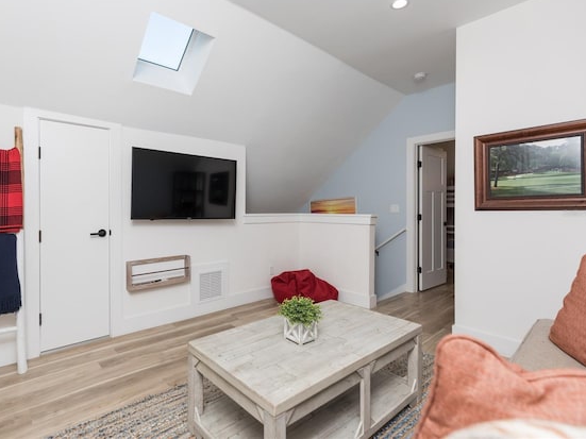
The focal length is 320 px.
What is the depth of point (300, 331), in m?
1.658
